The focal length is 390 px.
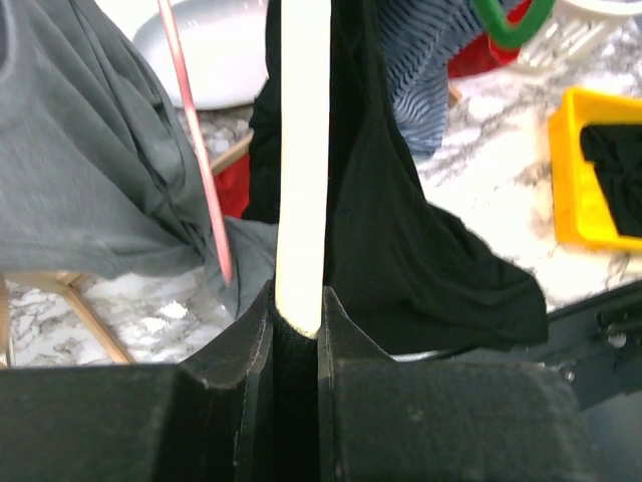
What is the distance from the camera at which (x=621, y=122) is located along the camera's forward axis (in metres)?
0.645

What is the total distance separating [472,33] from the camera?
0.392m

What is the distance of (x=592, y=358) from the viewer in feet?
1.802

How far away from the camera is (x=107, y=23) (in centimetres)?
29.1

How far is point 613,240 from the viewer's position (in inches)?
21.25

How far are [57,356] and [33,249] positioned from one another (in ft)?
1.295

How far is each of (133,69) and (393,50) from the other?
26.2cm

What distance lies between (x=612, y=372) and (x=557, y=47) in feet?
1.610

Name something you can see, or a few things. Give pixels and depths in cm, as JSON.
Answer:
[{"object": "white plate", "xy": [216, 51], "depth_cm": 58.3}]

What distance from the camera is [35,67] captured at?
0.196 meters

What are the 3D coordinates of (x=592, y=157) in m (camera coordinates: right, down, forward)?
(0.437, -0.144, 0.632)

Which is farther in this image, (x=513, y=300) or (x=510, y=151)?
(x=510, y=151)

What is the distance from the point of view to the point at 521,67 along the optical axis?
65.2cm

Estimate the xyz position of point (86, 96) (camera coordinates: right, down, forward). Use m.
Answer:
(-0.158, -0.100, 0.260)

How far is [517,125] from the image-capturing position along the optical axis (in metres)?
0.639

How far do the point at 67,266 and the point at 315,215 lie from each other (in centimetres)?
12.7

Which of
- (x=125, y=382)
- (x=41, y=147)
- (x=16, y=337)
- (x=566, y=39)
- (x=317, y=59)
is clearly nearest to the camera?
(x=125, y=382)

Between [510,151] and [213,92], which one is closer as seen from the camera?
[213,92]
